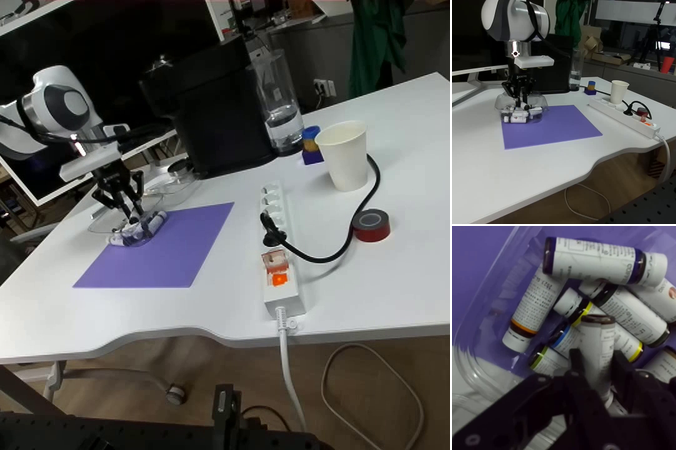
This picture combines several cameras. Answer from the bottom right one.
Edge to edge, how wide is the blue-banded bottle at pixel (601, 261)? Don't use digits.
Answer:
Two centimetres.
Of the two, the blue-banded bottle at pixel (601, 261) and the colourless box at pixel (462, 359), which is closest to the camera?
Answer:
The blue-banded bottle.
